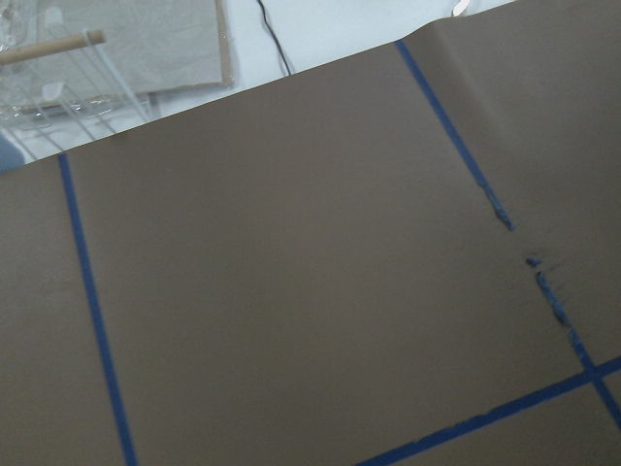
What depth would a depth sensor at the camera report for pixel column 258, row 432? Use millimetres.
385mm
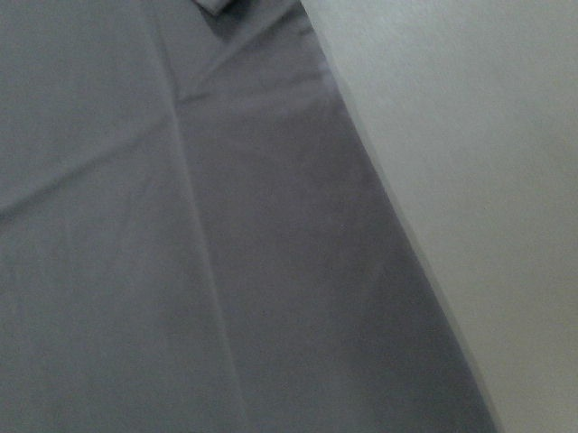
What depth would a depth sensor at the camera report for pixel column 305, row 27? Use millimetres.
261mm
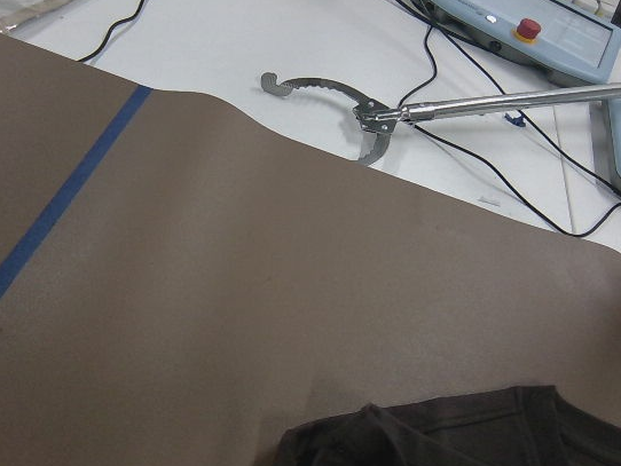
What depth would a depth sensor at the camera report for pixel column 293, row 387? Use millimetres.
257mm
